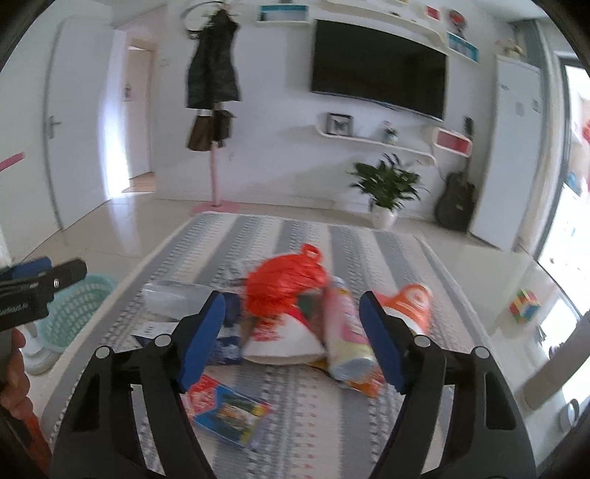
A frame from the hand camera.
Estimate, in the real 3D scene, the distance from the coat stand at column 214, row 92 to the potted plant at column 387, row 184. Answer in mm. 1235 mm
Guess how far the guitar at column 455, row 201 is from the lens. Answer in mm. 1590 mm
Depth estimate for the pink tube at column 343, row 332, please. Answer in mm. 244 mm
